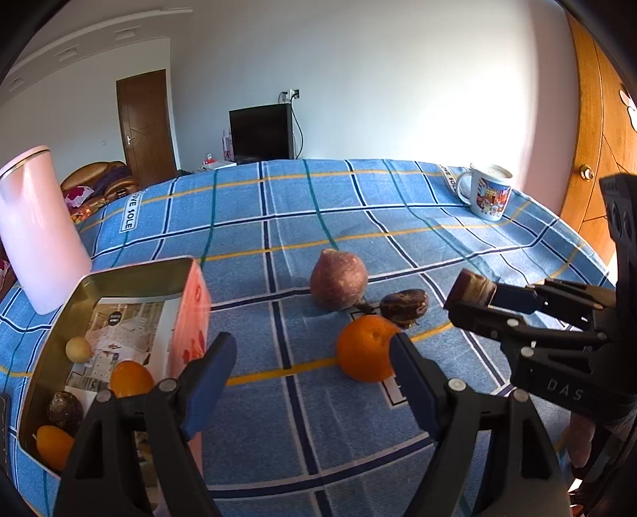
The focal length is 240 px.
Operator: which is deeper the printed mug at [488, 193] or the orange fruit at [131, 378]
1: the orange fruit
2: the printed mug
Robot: 2
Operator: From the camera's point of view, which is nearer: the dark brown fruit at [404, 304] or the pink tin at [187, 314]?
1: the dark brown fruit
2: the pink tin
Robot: 2
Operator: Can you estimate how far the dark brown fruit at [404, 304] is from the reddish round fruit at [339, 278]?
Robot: 5 cm
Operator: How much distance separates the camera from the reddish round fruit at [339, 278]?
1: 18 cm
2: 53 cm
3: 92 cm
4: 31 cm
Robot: 1
